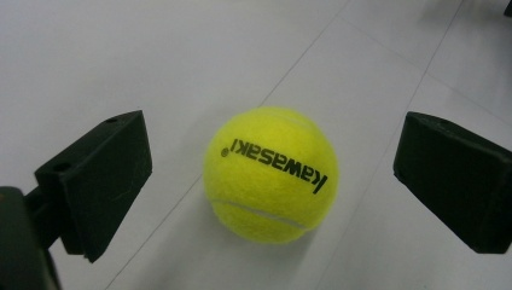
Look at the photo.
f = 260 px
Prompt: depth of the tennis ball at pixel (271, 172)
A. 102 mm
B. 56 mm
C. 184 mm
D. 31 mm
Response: A. 102 mm

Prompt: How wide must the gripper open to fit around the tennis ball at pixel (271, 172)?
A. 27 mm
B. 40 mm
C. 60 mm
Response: C. 60 mm

